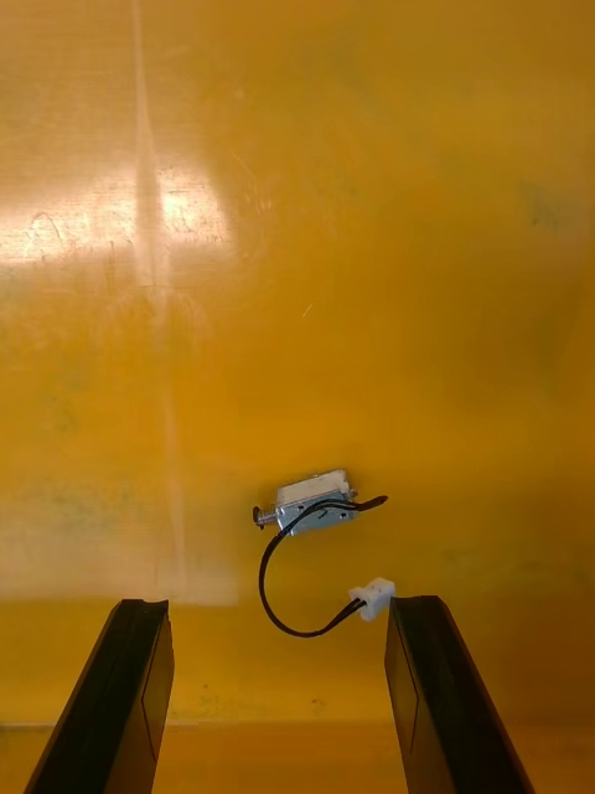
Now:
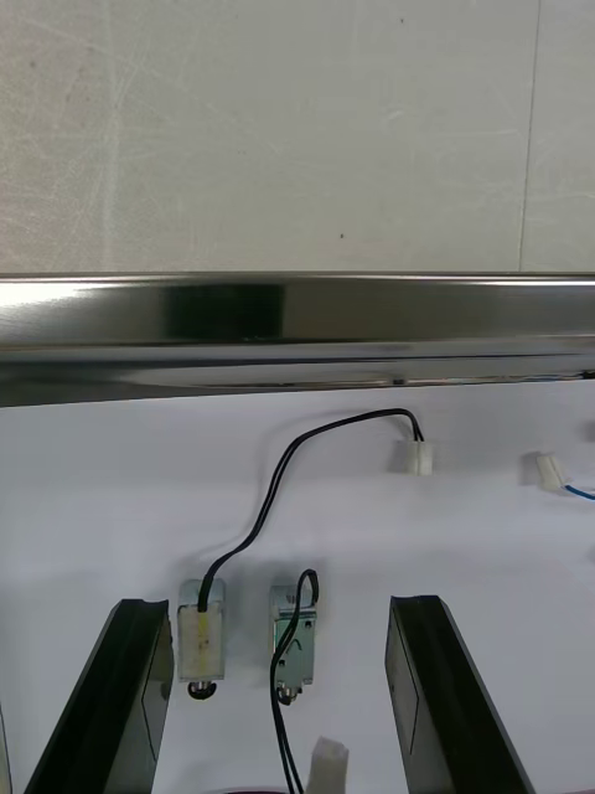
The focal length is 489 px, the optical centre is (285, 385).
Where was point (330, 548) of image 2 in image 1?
out of view
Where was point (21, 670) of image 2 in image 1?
out of view
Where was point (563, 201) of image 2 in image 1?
out of view
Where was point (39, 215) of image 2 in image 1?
out of view
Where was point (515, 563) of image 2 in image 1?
out of view
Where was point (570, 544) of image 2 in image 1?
out of view
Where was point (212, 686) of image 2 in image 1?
out of view
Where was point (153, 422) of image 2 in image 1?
out of view
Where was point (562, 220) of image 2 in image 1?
out of view
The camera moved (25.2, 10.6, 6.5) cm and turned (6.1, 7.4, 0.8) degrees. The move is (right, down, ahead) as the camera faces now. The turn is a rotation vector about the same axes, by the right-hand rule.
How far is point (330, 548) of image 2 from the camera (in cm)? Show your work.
In image 1: out of view, so can't triangulate
Depth by eye ≈ 12.3 cm
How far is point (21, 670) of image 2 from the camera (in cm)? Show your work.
In image 1: out of view, so can't triangulate
Depth by eye ≈ 11.8 cm
